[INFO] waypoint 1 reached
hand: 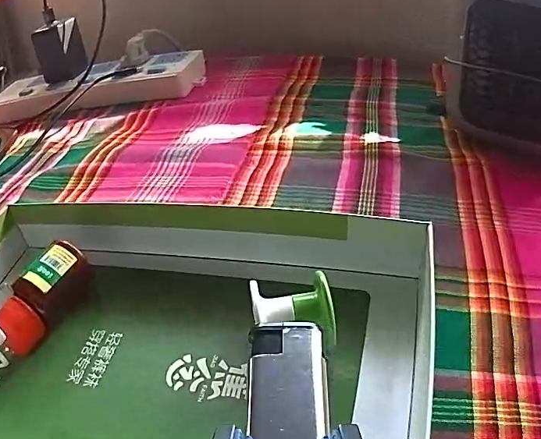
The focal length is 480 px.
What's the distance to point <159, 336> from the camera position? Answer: The estimated depth of point <159, 336> from the camera is 21.3 cm.
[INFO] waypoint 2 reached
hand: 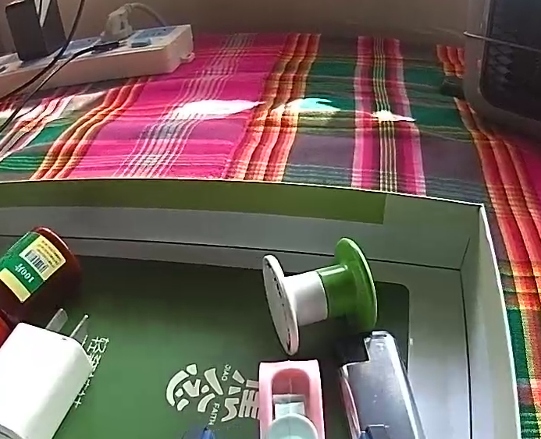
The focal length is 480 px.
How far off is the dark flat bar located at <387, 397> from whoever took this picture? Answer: Seen from the camera, the dark flat bar located at <387, 397> lies at a depth of 13.5 cm.
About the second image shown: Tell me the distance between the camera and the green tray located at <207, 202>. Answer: Along the camera's viewing axis, the green tray located at <207, 202> is 19.5 cm out.
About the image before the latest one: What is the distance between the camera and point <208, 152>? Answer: Relative to the camera, point <208, 152> sits at a depth of 34.5 cm.
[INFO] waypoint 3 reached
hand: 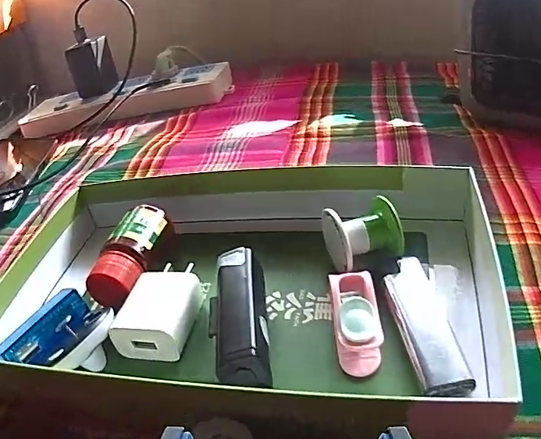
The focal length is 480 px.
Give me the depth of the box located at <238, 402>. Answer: The box located at <238, 402> has a depth from the camera of 15.2 cm.
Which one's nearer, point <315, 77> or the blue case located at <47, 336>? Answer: In this photo, of point <315, 77> and the blue case located at <47, 336>, the one closer to the camera is the blue case located at <47, 336>.
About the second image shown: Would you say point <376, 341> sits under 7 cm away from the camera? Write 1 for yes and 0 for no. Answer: 0
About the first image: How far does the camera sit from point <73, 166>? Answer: In camera coordinates, point <73, 166> has a depth of 35.2 cm.
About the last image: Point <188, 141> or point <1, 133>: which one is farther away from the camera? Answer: Depth comparison of point <188, 141> and point <1, 133>: the farther is point <1, 133>.
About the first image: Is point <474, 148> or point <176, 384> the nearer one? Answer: Comparing how far point <474, 148> and point <176, 384> are from the camera, the nearer is point <176, 384>.
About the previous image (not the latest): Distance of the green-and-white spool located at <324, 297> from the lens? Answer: Relative to the camera, the green-and-white spool located at <324, 297> sits at a depth of 15.2 cm.
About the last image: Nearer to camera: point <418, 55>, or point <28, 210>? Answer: Between point <418, 55> and point <28, 210>, the one closer to the camera is point <28, 210>.
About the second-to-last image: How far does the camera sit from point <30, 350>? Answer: The distance from the camera to point <30, 350> comes out to 14.6 cm.
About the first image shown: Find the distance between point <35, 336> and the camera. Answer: The camera is separated from point <35, 336> by 20.6 cm.
